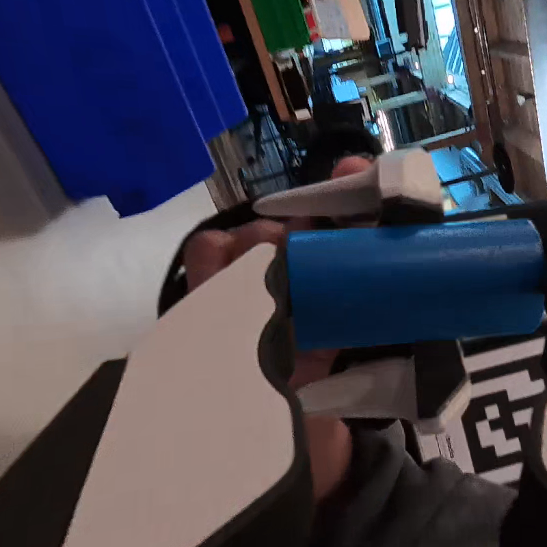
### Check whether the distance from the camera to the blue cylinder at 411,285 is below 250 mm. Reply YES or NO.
YES.

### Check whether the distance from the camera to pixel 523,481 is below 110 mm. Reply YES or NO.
YES.

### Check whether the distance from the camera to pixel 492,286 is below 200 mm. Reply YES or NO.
YES.

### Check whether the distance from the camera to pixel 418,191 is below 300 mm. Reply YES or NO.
YES.

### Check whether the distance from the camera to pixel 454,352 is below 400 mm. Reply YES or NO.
YES.

